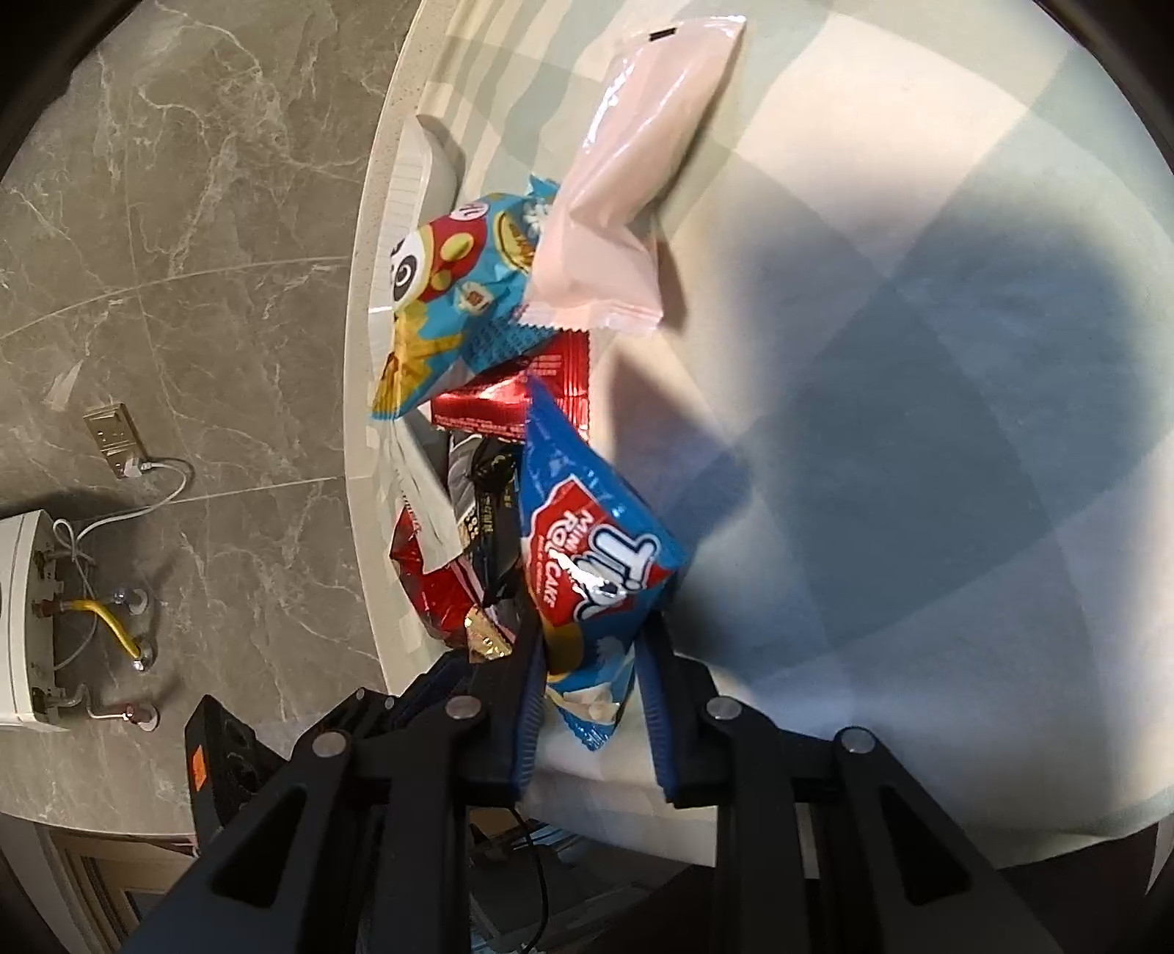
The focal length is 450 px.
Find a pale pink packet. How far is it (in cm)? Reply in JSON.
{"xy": [593, 276], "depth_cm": 9.0}
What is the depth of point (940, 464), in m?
0.058
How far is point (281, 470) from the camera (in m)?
0.639
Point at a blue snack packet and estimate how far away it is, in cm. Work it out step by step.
Position in the image: (601, 561)
Endpoints: (525, 568), (684, 552)
Span in pixels = sqrt((684 - 525)^2 + (568 - 552)^2) = 160 px
Actual span: about 4.0 cm
Depth = focal length * actual span / span in pixels = 450 * 4.0 / 160 = 11.2 cm
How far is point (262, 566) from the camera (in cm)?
58.4
